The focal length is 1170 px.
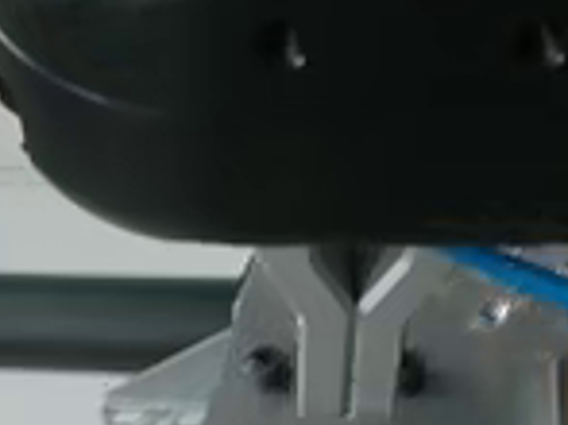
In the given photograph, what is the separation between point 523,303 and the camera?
280 mm

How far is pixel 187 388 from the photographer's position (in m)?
0.285

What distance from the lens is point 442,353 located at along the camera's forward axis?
266 millimetres

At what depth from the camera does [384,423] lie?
0.815 feet

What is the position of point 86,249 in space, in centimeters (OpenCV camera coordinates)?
(-25.4, 4.7, 150.7)

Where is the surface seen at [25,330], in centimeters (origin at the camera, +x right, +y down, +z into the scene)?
(-7.6, 3.5, 34.2)

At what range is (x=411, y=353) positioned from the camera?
0.855ft

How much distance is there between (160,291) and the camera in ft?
1.120

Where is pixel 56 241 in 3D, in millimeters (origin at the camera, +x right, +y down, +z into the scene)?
(-298, 38, 1530)

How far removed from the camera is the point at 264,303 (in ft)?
0.945

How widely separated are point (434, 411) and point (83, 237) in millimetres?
1313

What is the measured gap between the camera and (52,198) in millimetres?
1614

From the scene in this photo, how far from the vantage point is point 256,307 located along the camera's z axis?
0.939 ft
